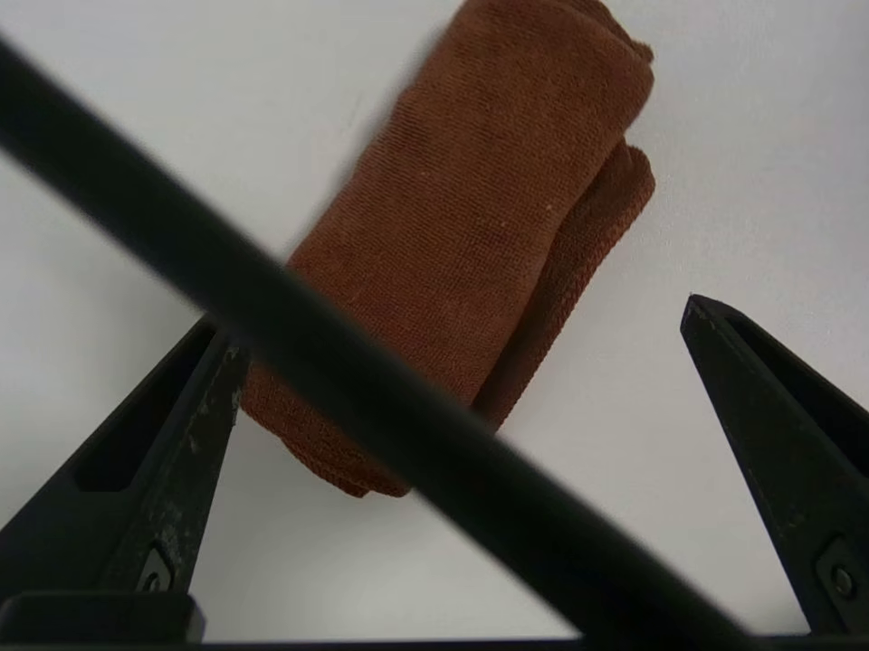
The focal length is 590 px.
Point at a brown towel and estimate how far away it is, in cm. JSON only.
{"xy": [489, 202], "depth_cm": 16.3}
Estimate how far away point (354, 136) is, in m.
0.212
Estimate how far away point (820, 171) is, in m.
0.189
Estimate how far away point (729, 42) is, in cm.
18.5
